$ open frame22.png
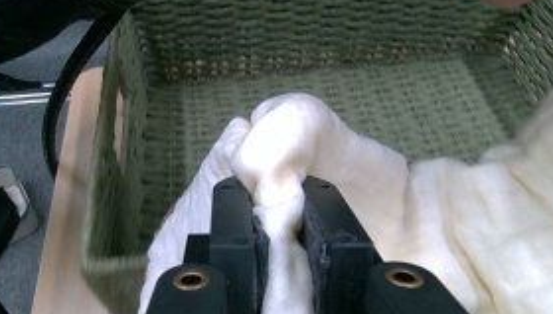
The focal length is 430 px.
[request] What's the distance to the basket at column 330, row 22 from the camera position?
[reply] About 41.9 cm from the camera.
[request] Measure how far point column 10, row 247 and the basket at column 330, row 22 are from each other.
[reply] My estimate is 95.7 cm.
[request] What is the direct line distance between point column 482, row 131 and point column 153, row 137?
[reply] ~30.1 cm
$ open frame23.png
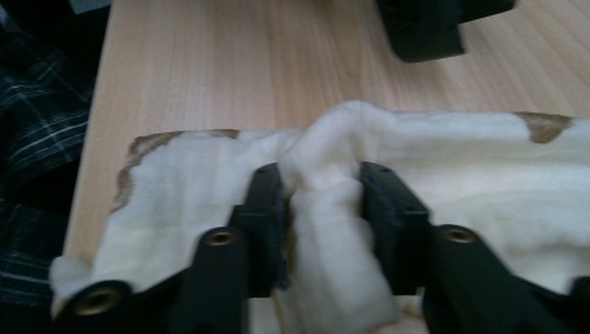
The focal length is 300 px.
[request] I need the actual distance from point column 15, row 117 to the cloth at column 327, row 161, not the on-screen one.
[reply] Around 19.5 cm.
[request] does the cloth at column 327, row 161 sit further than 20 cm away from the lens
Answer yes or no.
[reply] no
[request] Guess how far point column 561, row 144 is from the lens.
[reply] Close to 9.1 cm.
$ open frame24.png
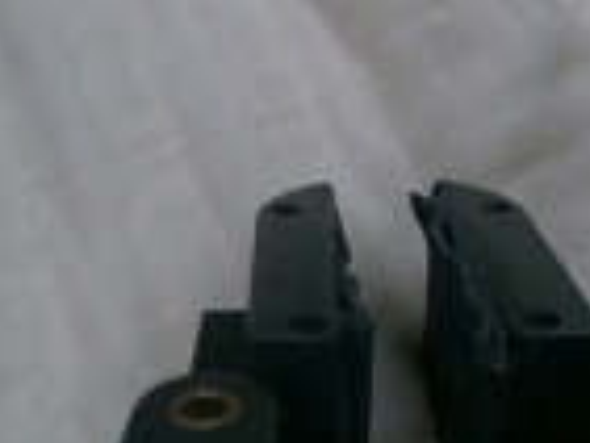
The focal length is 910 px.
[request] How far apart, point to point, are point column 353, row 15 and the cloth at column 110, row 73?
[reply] Looks like 3.6 cm.
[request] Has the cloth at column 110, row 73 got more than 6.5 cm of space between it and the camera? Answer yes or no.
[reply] yes
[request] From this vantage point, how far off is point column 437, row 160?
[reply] The depth is 12.1 cm.
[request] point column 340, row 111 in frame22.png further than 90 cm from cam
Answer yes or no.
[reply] no
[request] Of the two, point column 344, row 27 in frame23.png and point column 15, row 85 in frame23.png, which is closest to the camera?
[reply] Point column 344, row 27 in frame23.png is nearer the lens.
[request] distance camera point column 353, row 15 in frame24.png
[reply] The camera is 13.0 cm from point column 353, row 15 in frame24.png.
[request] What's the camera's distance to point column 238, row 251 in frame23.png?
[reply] Point column 238, row 251 in frame23.png sits about 6.1 cm away.
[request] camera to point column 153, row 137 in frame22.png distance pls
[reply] Roughly 38.4 cm from the viewpoint.
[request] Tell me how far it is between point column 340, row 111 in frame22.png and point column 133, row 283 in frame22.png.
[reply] Somewhere around 26.8 cm.
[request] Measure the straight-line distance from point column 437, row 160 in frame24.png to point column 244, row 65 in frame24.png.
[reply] Straight line: 3.0 cm.
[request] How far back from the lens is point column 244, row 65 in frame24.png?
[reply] The camera is 12.8 cm from point column 244, row 65 in frame24.png.
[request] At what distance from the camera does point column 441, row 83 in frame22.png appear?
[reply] Close to 44.8 cm.
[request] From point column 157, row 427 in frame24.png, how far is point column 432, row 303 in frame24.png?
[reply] About 3.5 cm apart.
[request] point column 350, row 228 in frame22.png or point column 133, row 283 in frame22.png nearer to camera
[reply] Going with point column 350, row 228 in frame22.png.
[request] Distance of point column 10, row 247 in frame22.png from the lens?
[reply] Maybe 97.5 cm.
